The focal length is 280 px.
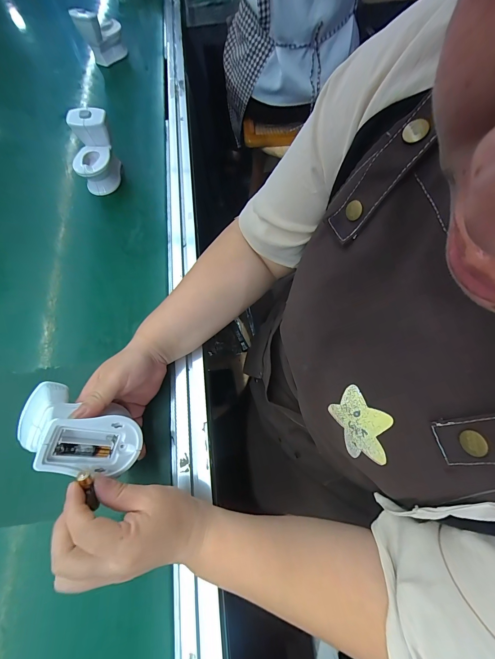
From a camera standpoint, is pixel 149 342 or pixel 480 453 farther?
pixel 149 342

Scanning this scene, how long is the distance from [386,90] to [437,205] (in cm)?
8.8

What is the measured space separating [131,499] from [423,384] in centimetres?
26.1

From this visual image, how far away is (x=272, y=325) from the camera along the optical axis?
429 millimetres

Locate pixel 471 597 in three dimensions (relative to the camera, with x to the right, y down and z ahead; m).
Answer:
(0.143, 0.171, 0.188)

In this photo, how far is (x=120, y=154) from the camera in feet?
1.78

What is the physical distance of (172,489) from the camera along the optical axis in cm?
28.1

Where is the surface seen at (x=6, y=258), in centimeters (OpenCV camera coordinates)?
(-40.8, -12.1, 46.8)

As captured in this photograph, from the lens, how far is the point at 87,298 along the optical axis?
0.44 meters

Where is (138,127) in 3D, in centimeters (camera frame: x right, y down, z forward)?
(-23.7, -44.0, 60.8)

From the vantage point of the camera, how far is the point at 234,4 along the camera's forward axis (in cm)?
77.3

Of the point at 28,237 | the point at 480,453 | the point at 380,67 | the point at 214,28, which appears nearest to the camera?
the point at 480,453

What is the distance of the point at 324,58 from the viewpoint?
748mm

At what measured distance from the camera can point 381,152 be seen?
0.21 metres

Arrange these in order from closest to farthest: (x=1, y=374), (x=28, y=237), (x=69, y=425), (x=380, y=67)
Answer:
1. (x=380, y=67)
2. (x=69, y=425)
3. (x=1, y=374)
4. (x=28, y=237)

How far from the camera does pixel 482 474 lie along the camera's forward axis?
0.584 feet

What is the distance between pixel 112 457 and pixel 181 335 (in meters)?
0.15

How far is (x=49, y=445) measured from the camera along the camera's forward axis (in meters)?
0.24

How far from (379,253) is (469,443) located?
0.466 feet

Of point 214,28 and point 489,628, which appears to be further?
point 214,28

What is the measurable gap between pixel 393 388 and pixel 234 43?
1.02m

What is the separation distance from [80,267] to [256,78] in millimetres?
738

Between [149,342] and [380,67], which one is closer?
[380,67]
